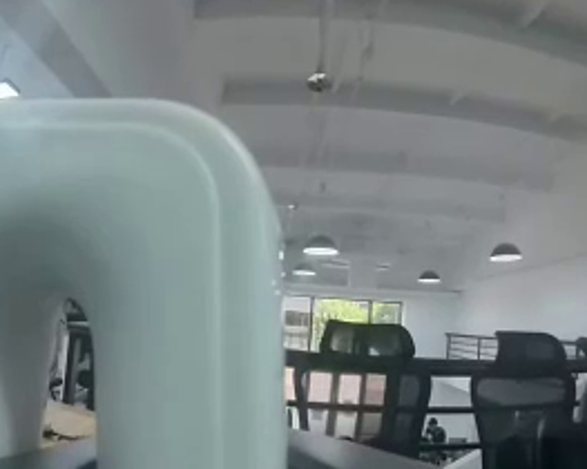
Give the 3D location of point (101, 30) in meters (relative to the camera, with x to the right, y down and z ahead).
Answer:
(-0.868, -1.006, 1.311)

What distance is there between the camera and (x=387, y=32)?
3040 mm

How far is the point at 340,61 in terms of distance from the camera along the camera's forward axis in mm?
3480

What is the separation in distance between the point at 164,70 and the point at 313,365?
2.19 metres

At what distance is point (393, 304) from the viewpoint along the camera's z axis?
6.66 m

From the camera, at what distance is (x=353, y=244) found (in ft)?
21.44

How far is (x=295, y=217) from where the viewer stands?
650.4 centimetres

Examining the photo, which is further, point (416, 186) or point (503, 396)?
point (416, 186)

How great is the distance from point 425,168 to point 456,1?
3.09m

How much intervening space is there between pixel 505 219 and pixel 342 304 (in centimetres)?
349.5

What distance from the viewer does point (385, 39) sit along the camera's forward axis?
313.1 cm

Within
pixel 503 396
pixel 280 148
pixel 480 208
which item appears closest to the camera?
pixel 503 396

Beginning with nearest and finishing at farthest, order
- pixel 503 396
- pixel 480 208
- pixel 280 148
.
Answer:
pixel 503 396 < pixel 280 148 < pixel 480 208

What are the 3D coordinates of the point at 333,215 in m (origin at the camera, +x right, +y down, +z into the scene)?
(0.770, -0.362, 6.518)

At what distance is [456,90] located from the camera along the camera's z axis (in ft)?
12.60

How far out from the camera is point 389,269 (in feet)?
21.56

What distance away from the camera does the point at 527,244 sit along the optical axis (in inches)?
222.03

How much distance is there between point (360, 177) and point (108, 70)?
486.6cm

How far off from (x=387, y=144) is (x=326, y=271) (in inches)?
106.37

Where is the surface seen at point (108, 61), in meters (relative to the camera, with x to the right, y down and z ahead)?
(-0.887, -0.892, 1.424)

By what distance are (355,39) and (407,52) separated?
583mm

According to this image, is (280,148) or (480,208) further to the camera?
(480,208)
